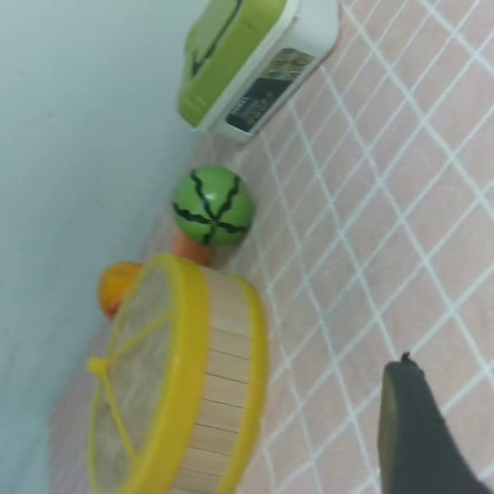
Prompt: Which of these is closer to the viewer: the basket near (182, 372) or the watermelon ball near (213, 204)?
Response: basket

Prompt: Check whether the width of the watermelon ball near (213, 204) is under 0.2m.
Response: Yep.

